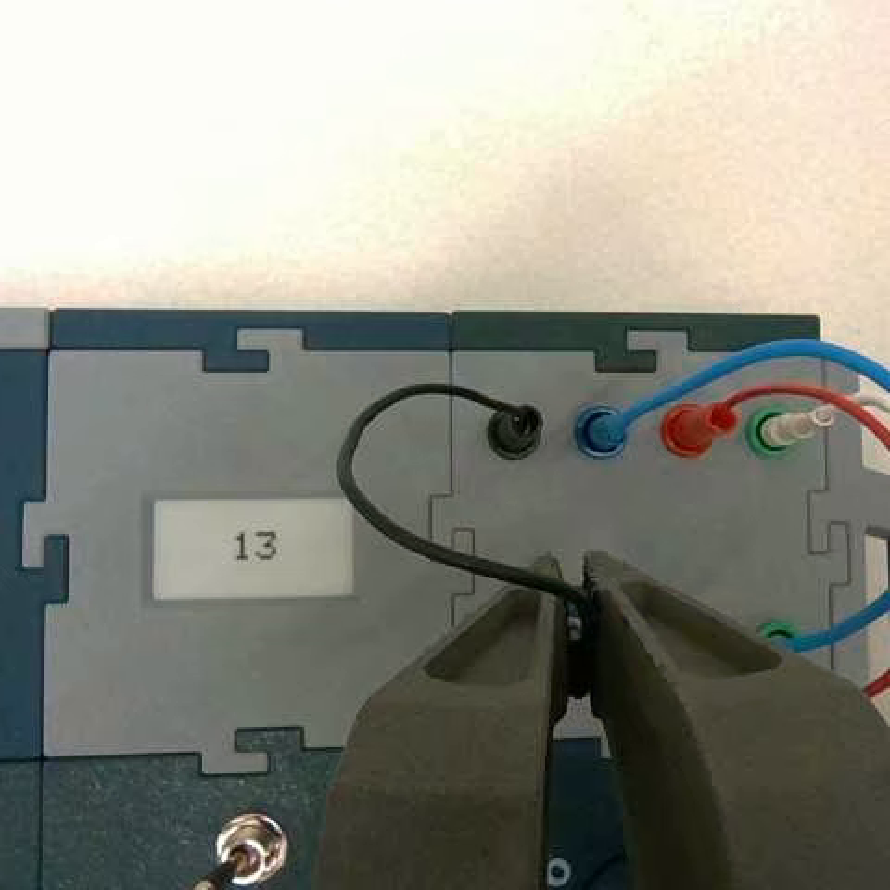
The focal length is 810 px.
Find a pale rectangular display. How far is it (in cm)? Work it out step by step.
Pixel: (260, 547)
Endpoints: (154, 550), (350, 547)
Size in pixels = √((350 - 154)² + (550 - 547)²) = 196 px
True size ≈ 4.8 cm
Distance = focal length × true size / size in pixels = 810 × 4.8 / 196 = 19.8 cm
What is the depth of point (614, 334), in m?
0.212
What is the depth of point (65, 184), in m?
0.283
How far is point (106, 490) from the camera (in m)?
0.197
